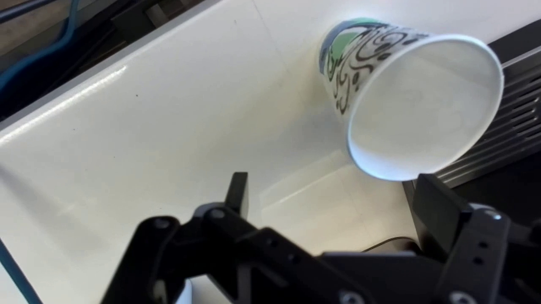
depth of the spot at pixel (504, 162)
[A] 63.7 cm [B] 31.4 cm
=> [B]
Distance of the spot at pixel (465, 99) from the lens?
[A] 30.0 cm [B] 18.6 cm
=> [B]
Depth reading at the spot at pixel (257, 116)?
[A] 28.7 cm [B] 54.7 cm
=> [A]
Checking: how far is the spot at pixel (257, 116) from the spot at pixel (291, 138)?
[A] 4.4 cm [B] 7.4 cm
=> [A]
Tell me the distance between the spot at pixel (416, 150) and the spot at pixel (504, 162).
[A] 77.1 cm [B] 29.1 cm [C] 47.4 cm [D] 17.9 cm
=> [D]
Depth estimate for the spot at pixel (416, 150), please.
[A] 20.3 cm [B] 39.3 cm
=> [A]
